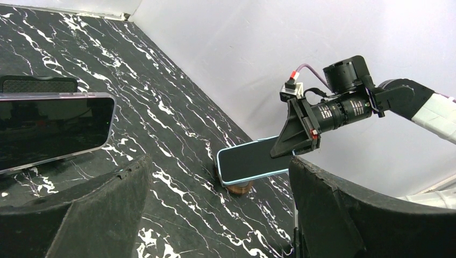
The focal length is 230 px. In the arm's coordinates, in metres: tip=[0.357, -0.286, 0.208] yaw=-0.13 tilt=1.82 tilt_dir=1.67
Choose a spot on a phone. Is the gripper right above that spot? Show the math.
Phone: at (56, 124)
Going straight down, the gripper lands: below the image
Error right in the image ≈ -0.112 m
Error up in the image ≈ 0.086 m
Image right, in the arm's axes = (cos(yaw), sin(yaw)) = (cos(-0.13), sin(-0.13)) = (0.992, -0.130)
Image up, in the arm's axes = (-sin(yaw), cos(yaw)) = (0.130, 0.992)
Move = error right × image right + error up × image up = -0.112 × (0.992, -0.130) + 0.086 × (0.130, 0.992) = (-0.100, 0.100) m
New position = tip + move = (0.357, -0.286) + (-0.100, 0.100) = (0.257, -0.186) m
Length of the move = √((-0.100)² + 0.100²) = 0.141 m
Lined up (within 0.02 m)? 0.141 ≥ 0.02, so no
